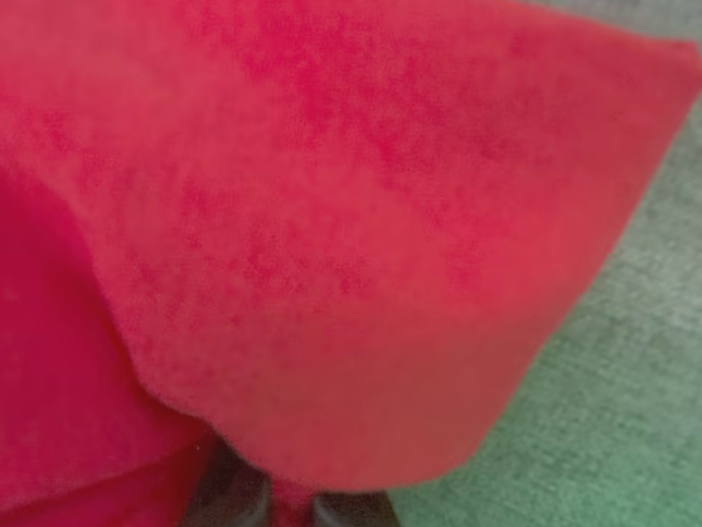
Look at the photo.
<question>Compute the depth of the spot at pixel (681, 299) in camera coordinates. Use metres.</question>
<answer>Depth: 0.083 m.</answer>
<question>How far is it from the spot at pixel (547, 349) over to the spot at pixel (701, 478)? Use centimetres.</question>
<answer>roughly 2.5 cm</answer>
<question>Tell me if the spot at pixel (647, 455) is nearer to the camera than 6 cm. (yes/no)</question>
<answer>no</answer>
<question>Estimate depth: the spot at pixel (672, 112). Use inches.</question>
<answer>Roughly 3.2 in from the viewpoint.</answer>
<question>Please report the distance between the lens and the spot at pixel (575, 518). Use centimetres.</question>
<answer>Its depth is about 8.3 cm.</answer>
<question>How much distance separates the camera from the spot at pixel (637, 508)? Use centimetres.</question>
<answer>I'd estimate 8.3 cm.</answer>
